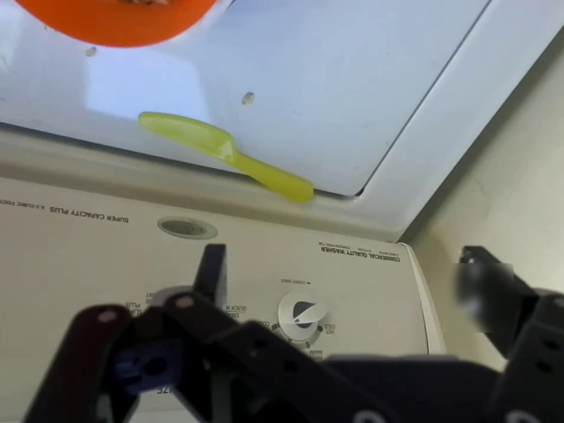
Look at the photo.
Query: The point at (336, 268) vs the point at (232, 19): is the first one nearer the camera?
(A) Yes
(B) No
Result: (B) No
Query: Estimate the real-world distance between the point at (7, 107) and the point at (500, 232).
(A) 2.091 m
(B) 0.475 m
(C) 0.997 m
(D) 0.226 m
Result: (B) 0.475 m
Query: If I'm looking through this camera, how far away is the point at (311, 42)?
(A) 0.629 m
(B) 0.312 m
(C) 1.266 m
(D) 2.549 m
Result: (B) 0.312 m
